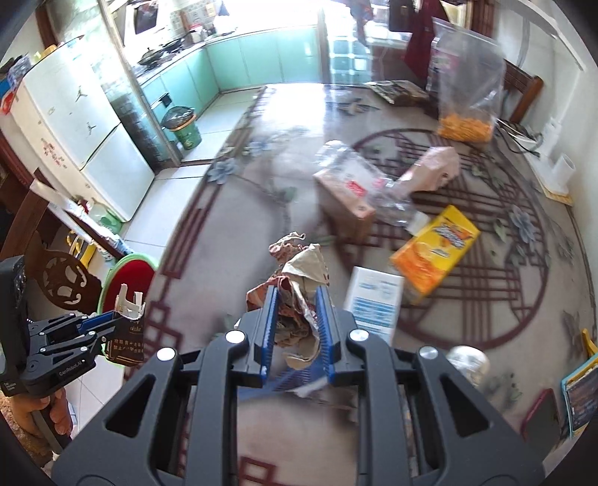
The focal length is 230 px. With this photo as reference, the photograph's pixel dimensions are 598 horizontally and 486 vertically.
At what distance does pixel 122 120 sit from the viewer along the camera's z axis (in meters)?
1.270

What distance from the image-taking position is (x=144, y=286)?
0.483m

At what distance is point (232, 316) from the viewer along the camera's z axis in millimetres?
259

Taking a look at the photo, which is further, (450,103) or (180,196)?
(180,196)

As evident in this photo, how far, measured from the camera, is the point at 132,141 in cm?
144.4

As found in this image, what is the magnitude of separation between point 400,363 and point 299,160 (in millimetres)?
367

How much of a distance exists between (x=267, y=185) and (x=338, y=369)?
330 millimetres

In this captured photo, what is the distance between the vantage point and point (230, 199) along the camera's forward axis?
0.358 metres

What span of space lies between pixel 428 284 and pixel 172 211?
1580mm

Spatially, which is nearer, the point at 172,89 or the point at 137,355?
the point at 137,355

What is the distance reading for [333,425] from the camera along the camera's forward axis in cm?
17.9

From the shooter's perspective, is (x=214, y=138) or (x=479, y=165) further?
(x=214, y=138)

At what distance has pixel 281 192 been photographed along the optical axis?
352mm

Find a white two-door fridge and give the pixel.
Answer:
(93,123)

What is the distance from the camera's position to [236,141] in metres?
0.444

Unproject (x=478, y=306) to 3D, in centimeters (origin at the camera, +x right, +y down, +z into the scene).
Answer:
(23.3, 9.3, 21.8)

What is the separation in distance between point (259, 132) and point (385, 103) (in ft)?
1.051

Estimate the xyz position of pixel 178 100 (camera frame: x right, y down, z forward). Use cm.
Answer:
(-116.0, -130.2, 174.5)
